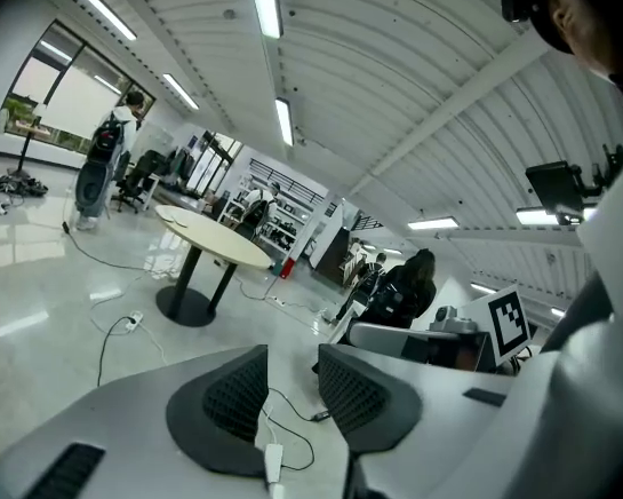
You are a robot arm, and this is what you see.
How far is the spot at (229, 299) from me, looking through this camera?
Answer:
about 1.85 m
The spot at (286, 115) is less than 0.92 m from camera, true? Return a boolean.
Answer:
false
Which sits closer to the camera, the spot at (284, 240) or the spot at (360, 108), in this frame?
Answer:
the spot at (360, 108)
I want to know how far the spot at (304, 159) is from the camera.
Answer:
about 4.36 m
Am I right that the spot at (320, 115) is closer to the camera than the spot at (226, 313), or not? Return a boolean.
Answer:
false
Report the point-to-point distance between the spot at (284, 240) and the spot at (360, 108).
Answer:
about 3.34 m
